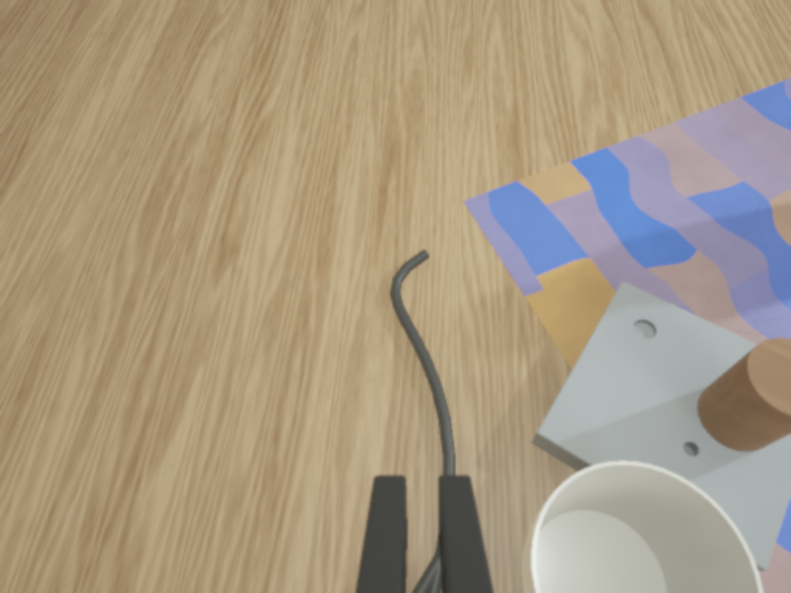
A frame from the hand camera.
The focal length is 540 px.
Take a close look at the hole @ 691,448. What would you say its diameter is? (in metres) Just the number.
0.007
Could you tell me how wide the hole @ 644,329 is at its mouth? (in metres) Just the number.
0.012
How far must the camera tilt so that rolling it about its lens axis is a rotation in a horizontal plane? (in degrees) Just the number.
31
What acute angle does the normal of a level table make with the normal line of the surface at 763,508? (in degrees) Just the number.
0
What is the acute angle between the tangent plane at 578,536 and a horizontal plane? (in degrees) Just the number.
0
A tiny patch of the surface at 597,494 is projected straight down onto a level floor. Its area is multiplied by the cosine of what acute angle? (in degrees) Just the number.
84
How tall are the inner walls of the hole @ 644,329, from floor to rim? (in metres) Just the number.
0.004
